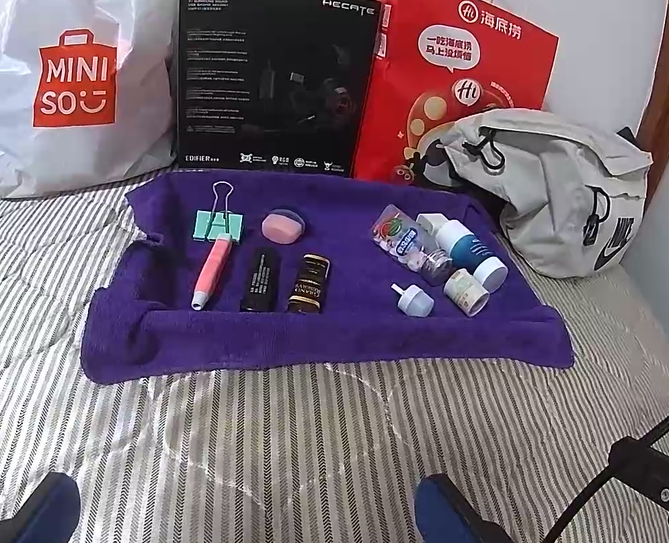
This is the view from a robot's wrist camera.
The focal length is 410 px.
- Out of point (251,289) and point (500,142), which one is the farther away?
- Point (500,142)
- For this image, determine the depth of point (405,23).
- 0.385 metres
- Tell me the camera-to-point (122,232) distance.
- 0.357 metres
